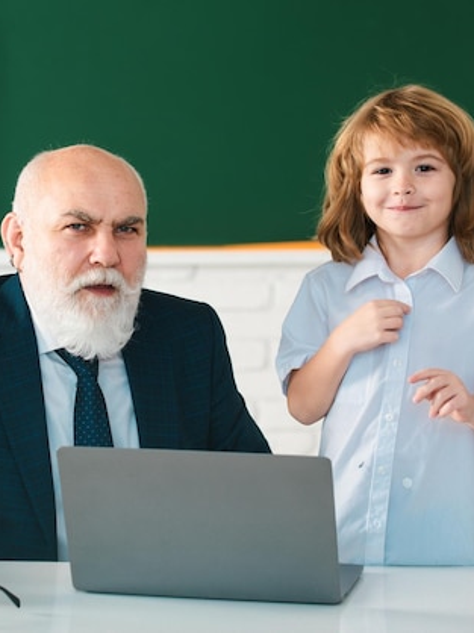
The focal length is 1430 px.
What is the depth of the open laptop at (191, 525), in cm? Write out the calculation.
Edge pixels: (68, 553), (363, 567)
Actual size ≈ 34.5 cm
Size in pixels = √((363 - 68)² + (567 - 553)²) = 295 px
Depth = focal length × actual size / size in pixels = 1430 × 34.5 / 295 = 167.2 cm
